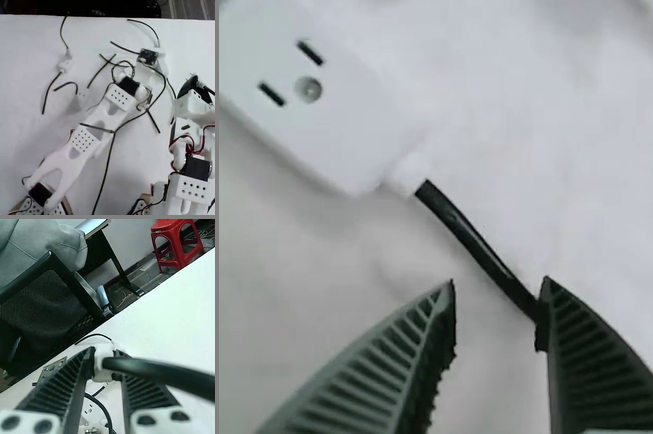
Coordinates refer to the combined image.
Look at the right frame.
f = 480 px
Operator: Under 0.22 metres from the camera, the point at <390, 134>? Return JSON.
Robot: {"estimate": true}
Operator: How far back from the lens is the point at <409, 159>? Give it in m. A rough figure will do. Return JSON.
Robot: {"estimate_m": 0.12}
Operator: depth of the point at <629, 120>
Give it in m. A rough figure will do. Return JSON.
Robot: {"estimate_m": 0.13}
Operator: Estimate the camera's range to the point at <497, 253>. Give it in m. A rough figure will do. Return JSON.
Robot: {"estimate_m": 0.13}
Operator: What distance separates the point at <619, 17> from the point at <487, 90>? Give it in m. A rough figure will do. Return JSON.
Robot: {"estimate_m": 0.04}
Operator: Along the viewing direction, how far away is the point at <619, 17>? Give it in m. A rough figure will do. Return JSON.
Robot: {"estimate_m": 0.13}
